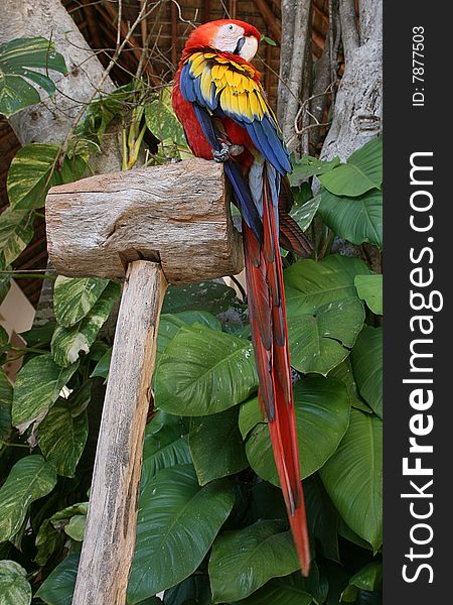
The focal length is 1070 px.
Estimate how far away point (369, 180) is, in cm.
192.9
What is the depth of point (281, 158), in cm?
157.0
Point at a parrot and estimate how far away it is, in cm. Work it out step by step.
Location: (264, 213)
Endpoints: (215, 23), (308, 572)
Span in pixels = √((308 − 215)² + (572 − 23)²) = 557 px
Real span ≈ 81.5 cm
Depth = focal length × real span / span in pixels = 1070 × 81.5 / 557 = 156.6 cm
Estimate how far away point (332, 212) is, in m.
1.971
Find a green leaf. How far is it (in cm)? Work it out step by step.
Location: (358, 477)
Endpoints: (355, 409), (360, 536)
Span in pixels = √((360 − 355)² + (536 − 409)²) = 127 px
Real span ≈ 20.3 cm
Depth = focal length × real span / span in pixels = 1070 × 20.3 / 127 = 171.0 cm
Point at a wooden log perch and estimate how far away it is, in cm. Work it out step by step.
Location: (146, 259)
Endpoints: (98, 604), (155, 168)
Span in pixels = √((155 − 98)² + (604 − 168)²) = 440 px
Real span ≈ 63.8 cm
Depth = focal length × real span / span in pixels = 1070 × 63.8 / 440 = 155.2 cm
